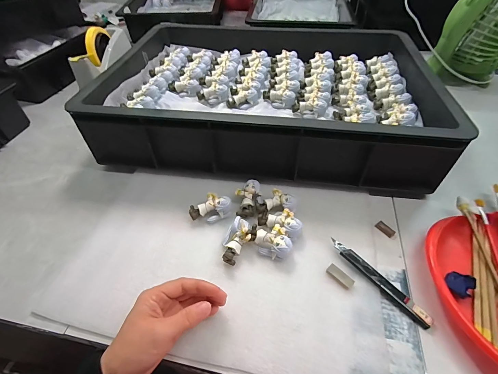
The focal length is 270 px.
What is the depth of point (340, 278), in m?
0.34
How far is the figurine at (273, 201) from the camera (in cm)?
41.3
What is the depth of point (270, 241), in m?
0.35
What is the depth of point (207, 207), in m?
0.40
